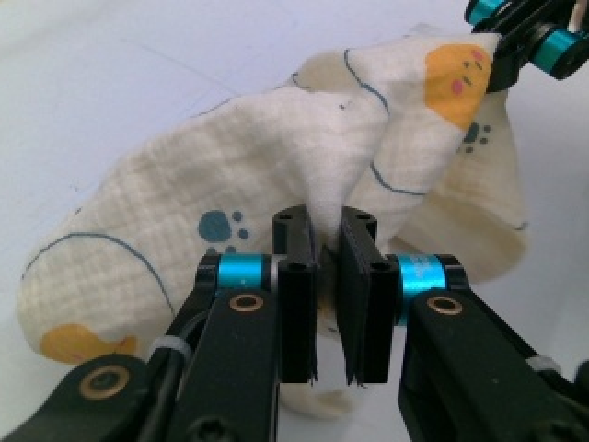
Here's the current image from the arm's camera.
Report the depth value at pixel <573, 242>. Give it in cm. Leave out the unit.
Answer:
24.6
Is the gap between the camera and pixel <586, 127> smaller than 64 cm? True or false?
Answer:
True
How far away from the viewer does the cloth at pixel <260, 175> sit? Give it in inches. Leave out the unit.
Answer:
4.4
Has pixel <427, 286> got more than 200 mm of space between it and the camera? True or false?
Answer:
False
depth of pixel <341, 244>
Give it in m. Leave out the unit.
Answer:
0.095
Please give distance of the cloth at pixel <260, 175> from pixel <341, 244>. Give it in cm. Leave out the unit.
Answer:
3.2
